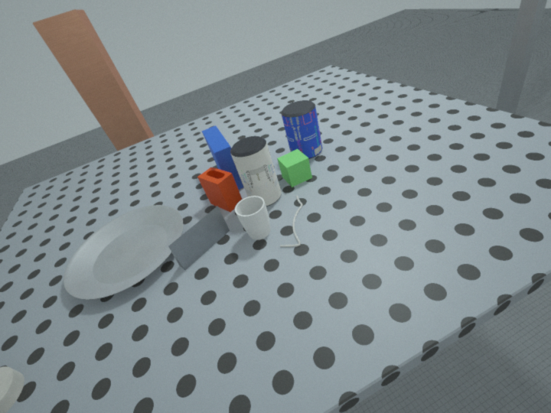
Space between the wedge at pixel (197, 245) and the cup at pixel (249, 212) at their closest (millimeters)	36
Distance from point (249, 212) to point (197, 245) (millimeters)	103
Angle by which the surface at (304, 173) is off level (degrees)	90
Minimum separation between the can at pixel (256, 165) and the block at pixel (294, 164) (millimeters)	24
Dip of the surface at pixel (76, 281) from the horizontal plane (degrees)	24
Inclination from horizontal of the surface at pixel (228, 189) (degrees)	90
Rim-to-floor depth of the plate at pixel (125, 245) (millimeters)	18
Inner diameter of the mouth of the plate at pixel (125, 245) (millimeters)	224
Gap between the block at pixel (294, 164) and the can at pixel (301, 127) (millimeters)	28
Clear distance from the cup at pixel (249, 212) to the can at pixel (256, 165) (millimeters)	38
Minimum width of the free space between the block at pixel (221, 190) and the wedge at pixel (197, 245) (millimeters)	41
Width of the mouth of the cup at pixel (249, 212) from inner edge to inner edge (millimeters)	46
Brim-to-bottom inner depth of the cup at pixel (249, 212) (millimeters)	59
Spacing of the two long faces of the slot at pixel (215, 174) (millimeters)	18
